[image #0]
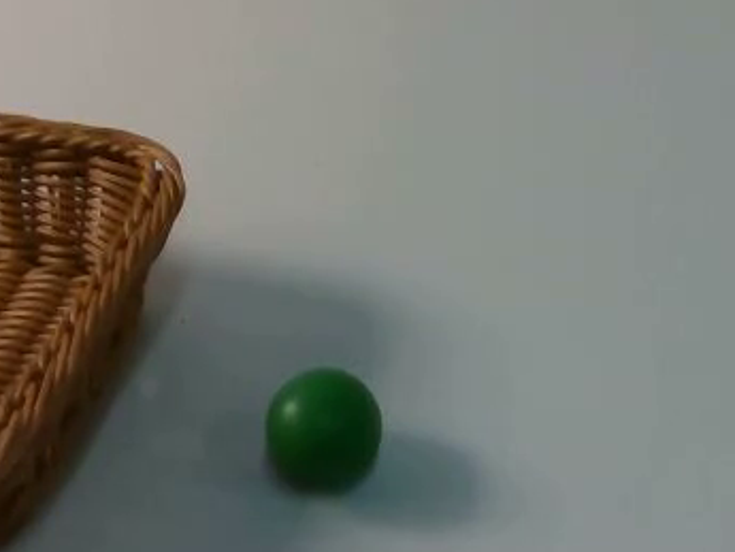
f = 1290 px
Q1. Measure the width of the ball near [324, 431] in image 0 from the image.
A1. 4.3 centimeters

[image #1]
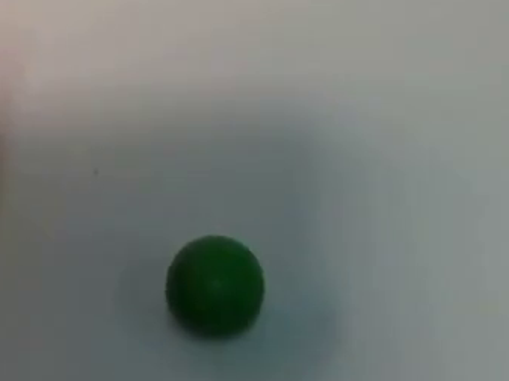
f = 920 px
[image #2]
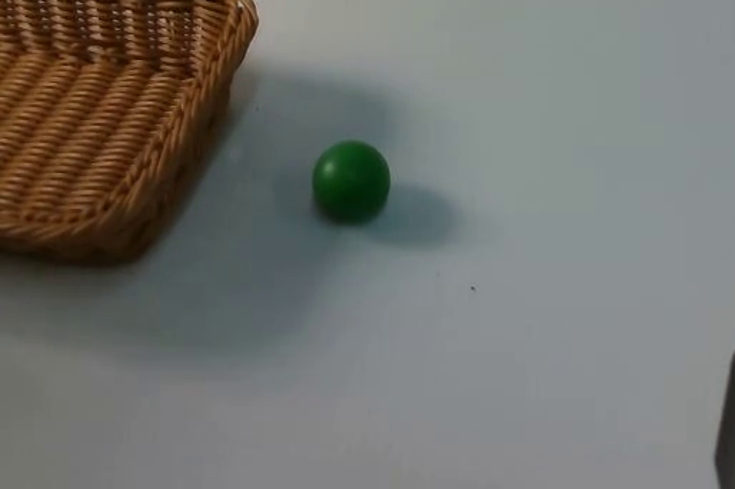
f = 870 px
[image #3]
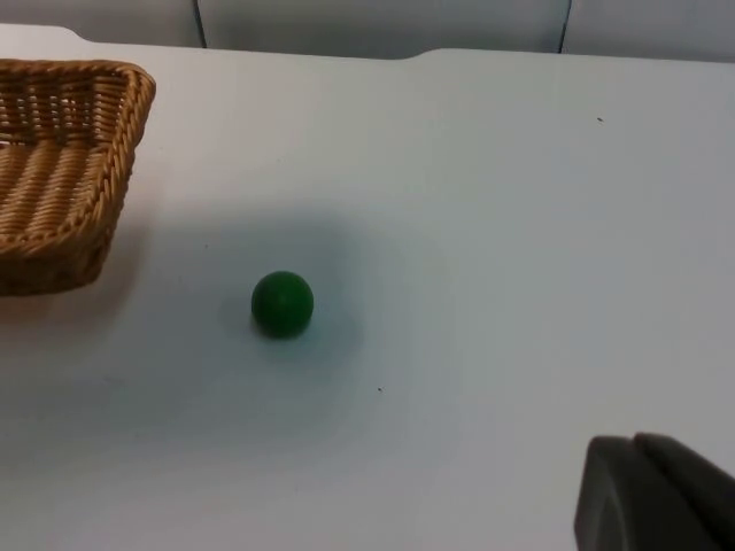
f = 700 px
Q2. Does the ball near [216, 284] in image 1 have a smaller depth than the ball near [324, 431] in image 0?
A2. yes

